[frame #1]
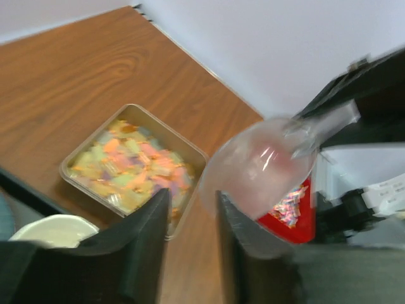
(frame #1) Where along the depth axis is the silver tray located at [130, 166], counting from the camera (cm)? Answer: 42.6 cm
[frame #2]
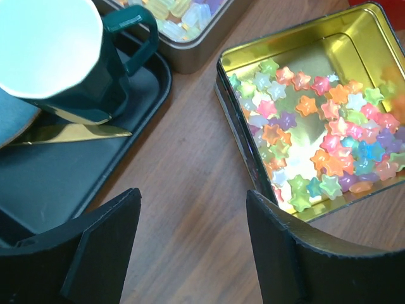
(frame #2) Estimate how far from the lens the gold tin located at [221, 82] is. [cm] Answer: 23.6 cm
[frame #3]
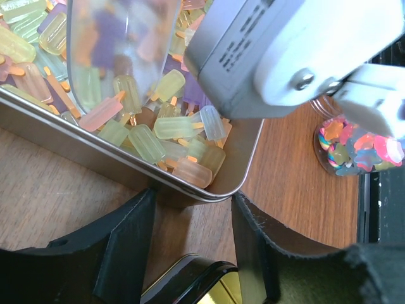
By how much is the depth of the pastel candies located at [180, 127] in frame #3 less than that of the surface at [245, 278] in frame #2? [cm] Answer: 8.0 cm
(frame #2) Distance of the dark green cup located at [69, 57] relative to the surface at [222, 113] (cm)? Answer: 15.7 cm
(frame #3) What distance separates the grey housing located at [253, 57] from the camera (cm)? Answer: 5.9 cm
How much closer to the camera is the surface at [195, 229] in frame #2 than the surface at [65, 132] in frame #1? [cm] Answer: 14.8 cm
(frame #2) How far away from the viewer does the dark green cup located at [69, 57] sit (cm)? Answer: 16.0 cm
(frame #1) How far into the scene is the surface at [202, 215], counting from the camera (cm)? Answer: 46.3 cm
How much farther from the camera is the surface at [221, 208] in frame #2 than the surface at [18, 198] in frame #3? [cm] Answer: 12.4 cm
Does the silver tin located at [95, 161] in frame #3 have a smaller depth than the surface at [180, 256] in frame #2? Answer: yep
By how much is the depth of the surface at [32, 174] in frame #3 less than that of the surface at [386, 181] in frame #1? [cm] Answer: 37.4 cm
